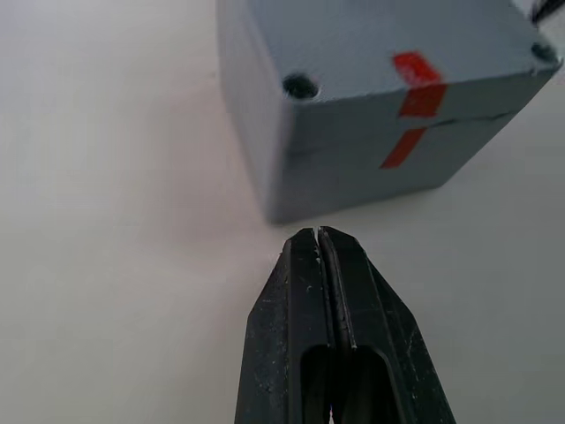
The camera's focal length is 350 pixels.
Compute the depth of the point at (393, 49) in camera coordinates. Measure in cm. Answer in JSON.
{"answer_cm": 8.9}
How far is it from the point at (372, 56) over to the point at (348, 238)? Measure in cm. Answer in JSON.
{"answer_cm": 4.6}
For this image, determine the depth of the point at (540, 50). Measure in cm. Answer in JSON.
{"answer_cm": 9.0}
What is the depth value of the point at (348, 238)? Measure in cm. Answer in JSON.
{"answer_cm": 8.2}
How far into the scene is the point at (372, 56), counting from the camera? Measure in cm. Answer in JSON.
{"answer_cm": 8.7}
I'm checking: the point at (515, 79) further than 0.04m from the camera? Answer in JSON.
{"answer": true}
